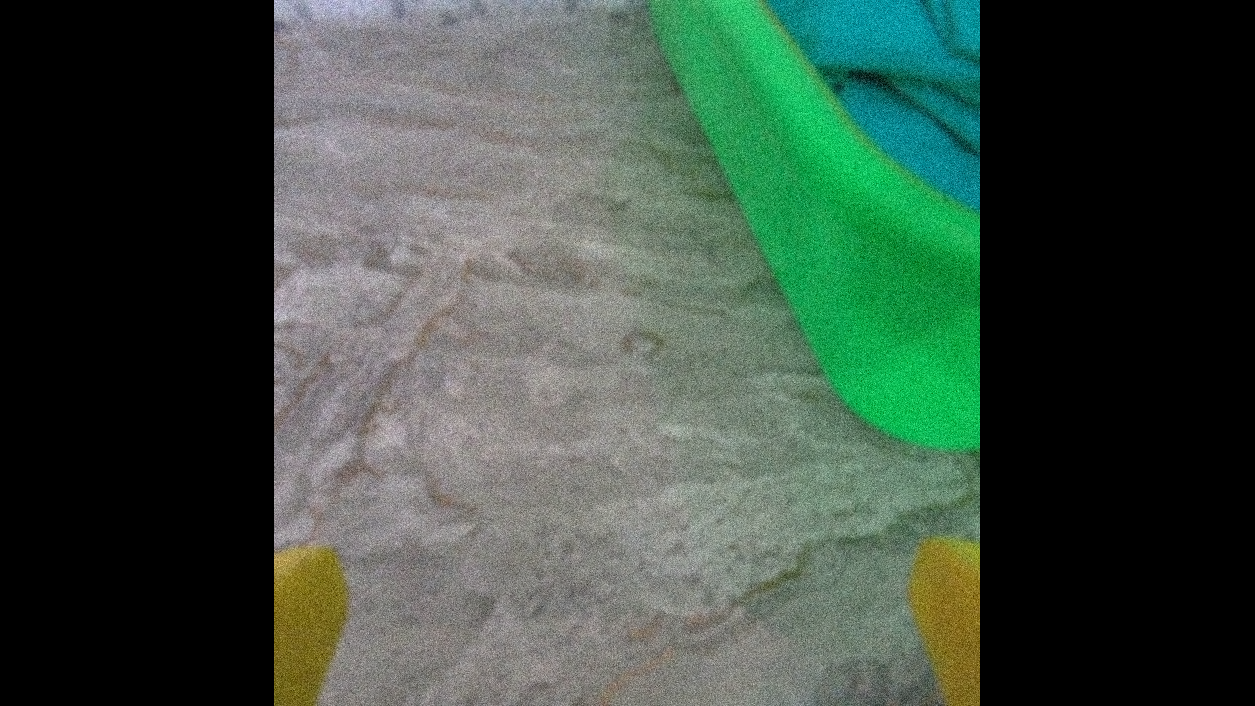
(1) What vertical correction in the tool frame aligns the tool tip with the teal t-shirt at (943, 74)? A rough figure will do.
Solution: Up: 8 centimeters
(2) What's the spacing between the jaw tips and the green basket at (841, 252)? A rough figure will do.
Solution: 8 centimeters
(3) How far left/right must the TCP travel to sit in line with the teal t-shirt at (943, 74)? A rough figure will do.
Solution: Right: 12 centimeters
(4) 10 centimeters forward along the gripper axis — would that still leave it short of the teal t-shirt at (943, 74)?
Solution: Yes
